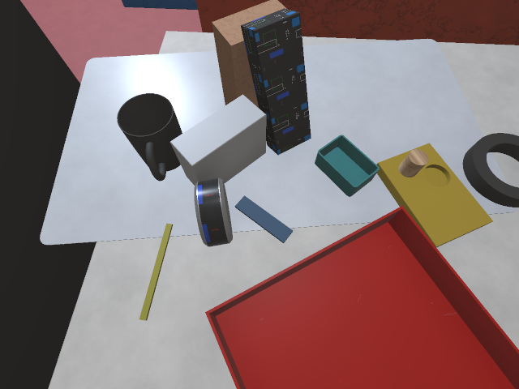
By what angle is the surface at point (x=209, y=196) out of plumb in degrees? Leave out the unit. 87
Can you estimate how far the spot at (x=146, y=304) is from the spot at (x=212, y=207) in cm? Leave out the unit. 15
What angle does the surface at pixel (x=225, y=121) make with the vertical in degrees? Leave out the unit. 90
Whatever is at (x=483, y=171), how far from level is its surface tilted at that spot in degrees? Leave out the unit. 1
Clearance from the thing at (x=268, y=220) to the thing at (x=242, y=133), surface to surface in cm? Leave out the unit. 4
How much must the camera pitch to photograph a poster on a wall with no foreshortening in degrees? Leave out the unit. 64
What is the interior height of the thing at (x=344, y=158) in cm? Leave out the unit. 3
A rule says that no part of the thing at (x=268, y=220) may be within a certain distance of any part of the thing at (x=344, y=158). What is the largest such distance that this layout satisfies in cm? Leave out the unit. 10
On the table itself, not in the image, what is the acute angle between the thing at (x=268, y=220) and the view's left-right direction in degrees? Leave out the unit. 38
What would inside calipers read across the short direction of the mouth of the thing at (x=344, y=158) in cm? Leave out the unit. 5
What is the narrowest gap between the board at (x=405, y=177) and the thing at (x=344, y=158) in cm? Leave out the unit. 1
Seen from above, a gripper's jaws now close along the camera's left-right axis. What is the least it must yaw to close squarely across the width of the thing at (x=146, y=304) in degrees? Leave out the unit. 9
